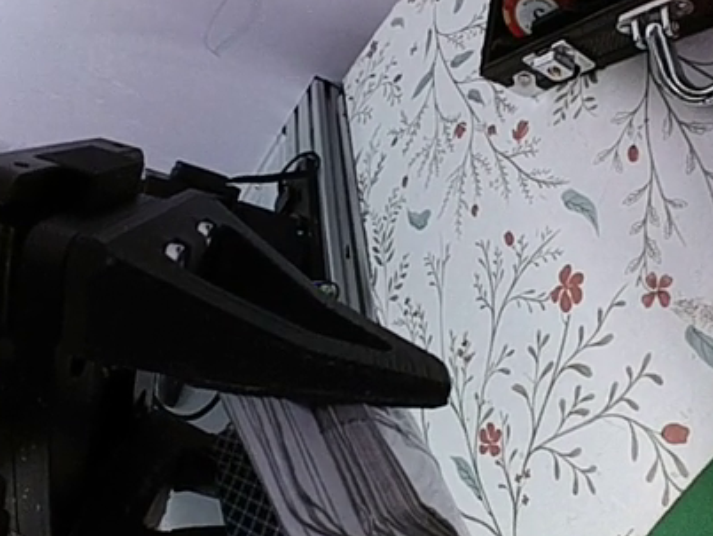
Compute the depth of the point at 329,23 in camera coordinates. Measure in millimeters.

Approximately 579 millimeters.

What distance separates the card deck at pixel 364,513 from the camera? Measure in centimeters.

Somewhere near 8.8 centimeters.

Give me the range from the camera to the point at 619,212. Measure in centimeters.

The point at 619,212 sits about 23.0 centimeters away.

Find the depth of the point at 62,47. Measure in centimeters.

Roughly 56.4 centimeters from the viewpoint.

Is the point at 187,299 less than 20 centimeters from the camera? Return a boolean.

True

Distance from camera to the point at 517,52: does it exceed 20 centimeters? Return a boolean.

True

